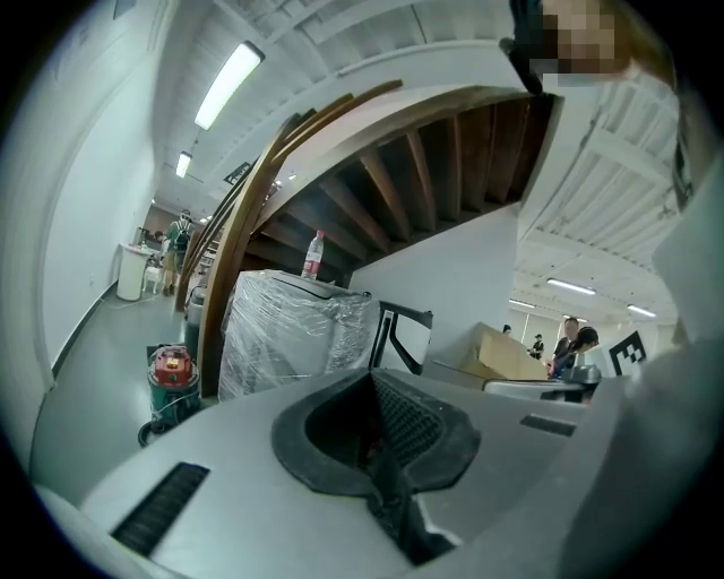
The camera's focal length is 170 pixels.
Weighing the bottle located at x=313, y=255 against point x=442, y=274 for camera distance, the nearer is the bottle located at x=313, y=255.
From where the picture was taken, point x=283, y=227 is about 47 in away.
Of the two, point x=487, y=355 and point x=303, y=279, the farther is point x=487, y=355.
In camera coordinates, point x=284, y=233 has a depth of 48 in.
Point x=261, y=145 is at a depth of 61 in.
